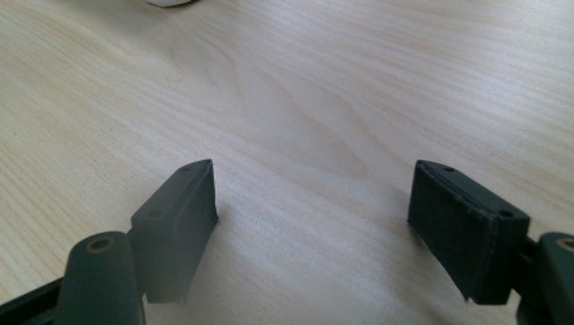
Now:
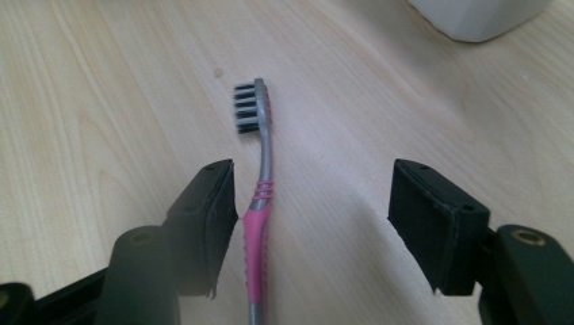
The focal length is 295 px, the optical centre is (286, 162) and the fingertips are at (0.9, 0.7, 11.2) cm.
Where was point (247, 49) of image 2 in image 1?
out of view
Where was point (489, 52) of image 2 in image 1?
[195, 10]
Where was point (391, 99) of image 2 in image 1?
[101, 65]
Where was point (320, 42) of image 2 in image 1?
[27, 34]
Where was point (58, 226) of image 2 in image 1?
out of view
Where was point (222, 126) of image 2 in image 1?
out of view
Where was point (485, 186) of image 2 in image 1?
[192, 112]
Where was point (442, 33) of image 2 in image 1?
[152, 4]
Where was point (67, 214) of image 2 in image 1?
out of view
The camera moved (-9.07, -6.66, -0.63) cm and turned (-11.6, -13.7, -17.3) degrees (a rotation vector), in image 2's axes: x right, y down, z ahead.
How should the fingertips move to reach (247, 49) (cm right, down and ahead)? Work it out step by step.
Match in image 1: out of view, so can't triangulate
Depth: about 17.7 cm
Right of the camera = (x - centre x) * depth / focal length = (247 - 286) * 17.7 / 295 = -2.3 cm
Down from the camera = (y - centre y) * depth / focal length = (49 - 162) * 17.7 / 295 = -6.8 cm
Offset = (right, down, depth) - fingertips = (-2.3, -6.8, 17.7) - (0.9, 0.7, 11.2) = (-3.2, -7.5, 6.5) cm
Between the fingers? no
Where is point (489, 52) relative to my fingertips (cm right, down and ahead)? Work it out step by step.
Match in image 1: (195, 10)
Lens distortion: small
Corrected for the turn = (195, 10) rotated by (11.6, 13.7, 17.3) degrees = (324, -82)
Parallax in x = 324 - 489 = -165 px
Pixels from centre = 324 - 286 = 38 px
Depth = (focal length * move right - pixels from centre * move ahead) / parallax = (295 * (-9.07) - 38 * (-0.63)) / (-165) = (-2675.65 - (-23.94)) / (-165) = -2651.71 / (-165) = 16.1 cm
Right of the camera: about 11.2 cm
Down from the camera: about -6.1 cm
Offset = (right, down, depth) - fingertips = (11.2, -6.1, 16.1) - (0.9, 0.7, 11.2) = (10.3, -6.8, 4.9) cm
Between the fingers? no
